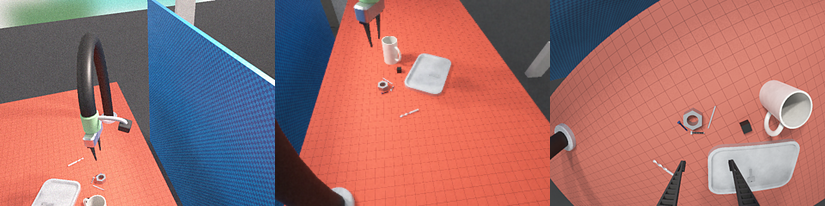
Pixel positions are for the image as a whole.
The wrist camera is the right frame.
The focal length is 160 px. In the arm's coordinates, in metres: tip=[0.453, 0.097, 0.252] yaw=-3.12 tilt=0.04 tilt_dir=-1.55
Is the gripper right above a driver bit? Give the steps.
Driver bit: at (712, 117)
Where the gripper would land: (705, 108)
Offset right in the picture ≈ 0.013 m
Offset up in the picture ≈ -0.018 m
Picture right, in the arm's axes = (cos(yaw), sin(yaw)) = (cos(-3.12), sin(-3.12)) = (-1.000, -0.022)
Picture up, in the arm's axes = (-sin(yaw), cos(yaw)) = (0.022, -1.000)
Move = offset right * picture right + offset up * picture up = 0.013 * (-1.000, -0.022) + (-0.018) * (0.022, -1.000) = (-0.013, 0.018) m
Goal = tip + move = (0.453, 0.097) + (-0.013, 0.018) = (0.440, 0.115) m
Length of the move = sqrt((-0.013)^2 + 0.018^2) = 0.022 m
Lined up (within 0.02 m)? 0.022 >= 0.02, so no
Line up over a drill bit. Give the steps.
Drill bit: at (663, 167)
Where the gripper would land: (705, 108)
Offset right in the picture ≈ -0.113 m
Offset up in the picture ≈ -0.162 m
Picture right, in the arm's axes = (cos(yaw), sin(yaw)) = (cos(-3.12), sin(-3.12)) = (-1.000, -0.022)
Picture up, in the arm's axes = (-sin(yaw), cos(yaw)) = (0.022, -1.000)
Move = offset right * picture right + offset up * picture up = -0.113 * (-1.000, -0.022) + (-0.162) * (0.022, -1.000) = (0.109, 0.164) m
Goal = tip + move = (0.453, 0.097) + (0.109, 0.164) = (0.562, 0.261) m
Length of the move = sqrt(0.109^2 + 0.164^2) = 0.197 m
Lined up to begin with (within 0.02 m)? 0.197 >= 0.02, so no
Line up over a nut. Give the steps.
Nut: at (690, 123)
Where the gripper would land: (705, 108)
Offset right in the picture ≈ -0.034 m
Offset up in the picture ≈ -0.030 m
Picture right, in the arm's axes = (cos(yaw), sin(yaw)) = (cos(-3.12), sin(-3.12)) = (-1.000, -0.022)
Picture up, in the arm's axes = (-sin(yaw), cos(yaw)) = (0.022, -1.000)
Move = offset right * picture right + offset up * picture up = -0.034 * (-1.000, -0.022) + (-0.030) * (0.022, -1.000) = (0.033, 0.031) m
Goal = tip + move = (0.453, 0.097) + (0.033, 0.031) = (0.486, 0.128) m
Length of the move = sqrt(0.033^2 + 0.031^2) = 0.045 m
Lined up to begin with (within 0.02 m)? 0.045 >= 0.02, so no
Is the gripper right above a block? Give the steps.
Block: at (745, 126)
Where the gripper would land: (705, 108)
Offset right in the picture ≈ 0.085 m
Offset up in the picture ≈ -0.037 m
Picture right, in the arm's axes = (cos(yaw), sin(yaw)) = (cos(-3.12), sin(-3.12)) = (-1.000, -0.022)
Picture up, in the arm's axes = (-sin(yaw), cos(yaw)) = (0.022, -1.000)
Move = offset right * picture right + offset up * picture up = 0.085 * (-1.000, -0.022) + (-0.037) * (0.022, -1.000) = (-0.086, 0.035) m
Goal = tip + move = (0.453, 0.097) + (-0.086, 0.035) = (0.367, 0.132) m
Length of the move = sqrt((-0.086)^2 + 0.035^2) = 0.093 m
Lined up (within 0.02 m)? 0.093 >= 0.02, so no
